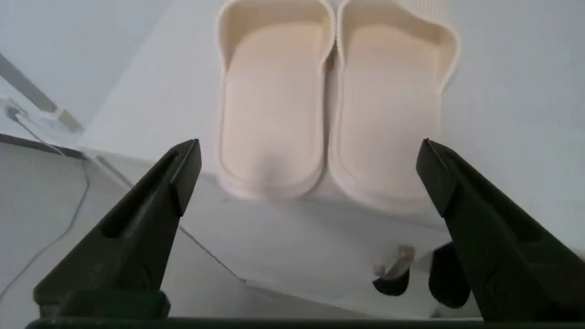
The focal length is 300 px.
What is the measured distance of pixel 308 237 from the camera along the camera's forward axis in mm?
294

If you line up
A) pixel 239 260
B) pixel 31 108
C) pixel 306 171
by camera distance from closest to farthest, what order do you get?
pixel 306 171, pixel 239 260, pixel 31 108

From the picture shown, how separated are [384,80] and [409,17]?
0.156ft

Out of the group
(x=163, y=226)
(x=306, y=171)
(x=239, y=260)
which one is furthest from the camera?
(x=239, y=260)

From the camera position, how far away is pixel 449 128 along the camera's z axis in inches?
9.33

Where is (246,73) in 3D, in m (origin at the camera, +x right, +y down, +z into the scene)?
(-0.035, -0.069, 0.234)

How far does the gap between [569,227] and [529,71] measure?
147 mm

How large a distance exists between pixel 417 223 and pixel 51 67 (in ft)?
2.668

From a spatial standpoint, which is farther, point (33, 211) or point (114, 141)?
point (33, 211)

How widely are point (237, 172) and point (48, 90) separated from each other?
82.4 cm

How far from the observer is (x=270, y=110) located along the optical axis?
0.217 metres

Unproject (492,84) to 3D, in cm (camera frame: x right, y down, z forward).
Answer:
(17.7, -6.9, 26.4)

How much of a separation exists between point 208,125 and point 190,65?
0.069 metres

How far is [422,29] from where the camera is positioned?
0.224m

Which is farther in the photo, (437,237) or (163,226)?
(437,237)

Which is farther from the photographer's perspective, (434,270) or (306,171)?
(434,270)

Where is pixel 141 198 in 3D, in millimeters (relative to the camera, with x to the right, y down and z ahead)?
(-47, 11, 93)

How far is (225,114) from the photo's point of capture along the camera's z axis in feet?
0.717

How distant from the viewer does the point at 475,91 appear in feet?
0.848

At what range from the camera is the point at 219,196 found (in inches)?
9.67

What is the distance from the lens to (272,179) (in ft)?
0.628

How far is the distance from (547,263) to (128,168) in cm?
24.8

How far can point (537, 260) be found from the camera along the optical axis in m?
0.071
